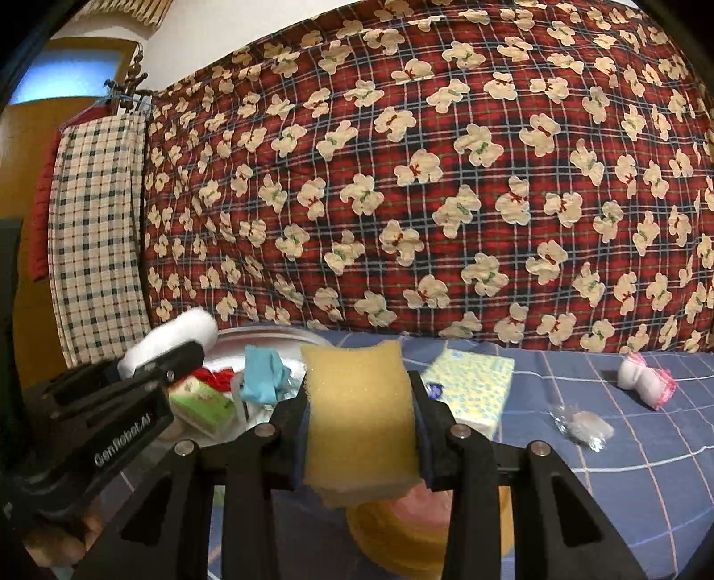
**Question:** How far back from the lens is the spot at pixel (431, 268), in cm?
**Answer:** 43.7 cm

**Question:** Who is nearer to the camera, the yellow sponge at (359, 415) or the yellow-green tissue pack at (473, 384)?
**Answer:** the yellow sponge

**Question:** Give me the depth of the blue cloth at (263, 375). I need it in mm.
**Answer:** 248 mm

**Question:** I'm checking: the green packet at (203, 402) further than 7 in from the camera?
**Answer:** yep

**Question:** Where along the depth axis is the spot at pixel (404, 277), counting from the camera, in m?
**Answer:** 0.457 m

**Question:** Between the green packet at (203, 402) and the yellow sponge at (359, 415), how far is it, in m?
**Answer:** 0.230 m

